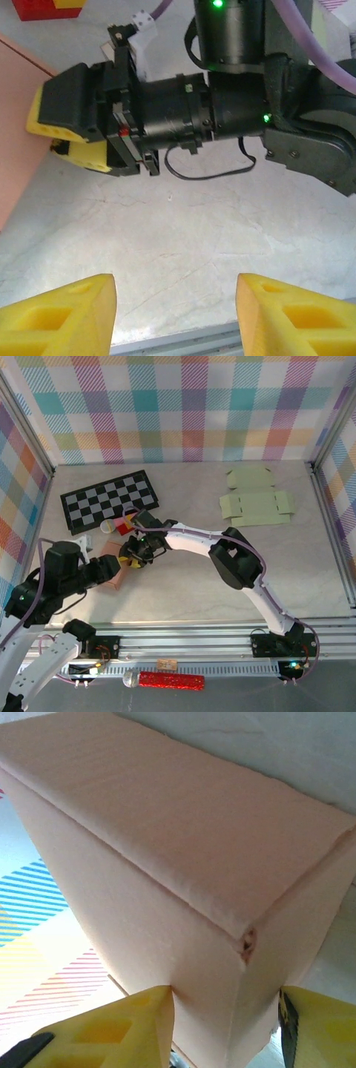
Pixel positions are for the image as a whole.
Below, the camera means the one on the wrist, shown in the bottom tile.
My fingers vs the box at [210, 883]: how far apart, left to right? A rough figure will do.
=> left 3 mm
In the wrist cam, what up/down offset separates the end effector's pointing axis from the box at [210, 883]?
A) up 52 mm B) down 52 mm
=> A) up 52 mm
